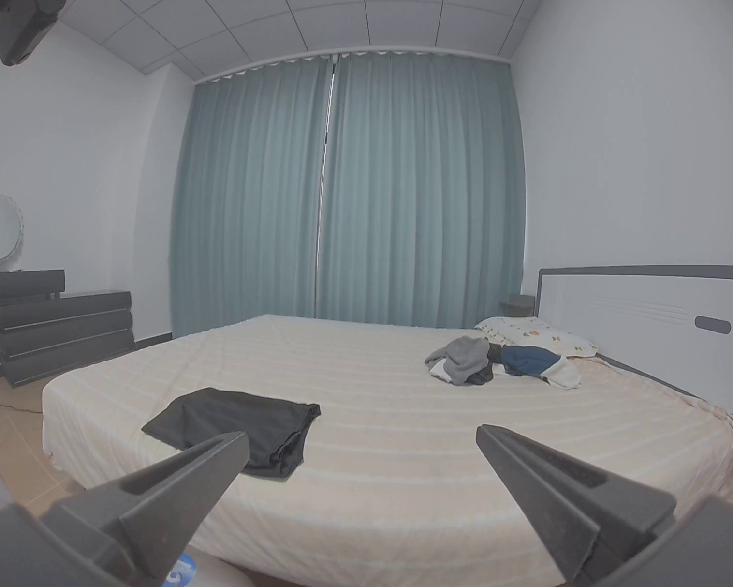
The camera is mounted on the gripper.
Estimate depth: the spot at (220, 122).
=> 205.3 cm
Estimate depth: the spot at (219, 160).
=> 207.0 cm
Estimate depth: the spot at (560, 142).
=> 129.9 cm
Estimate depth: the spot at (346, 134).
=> 192.9 cm
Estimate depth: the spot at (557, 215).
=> 141.5 cm
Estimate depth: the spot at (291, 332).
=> 129.5 cm
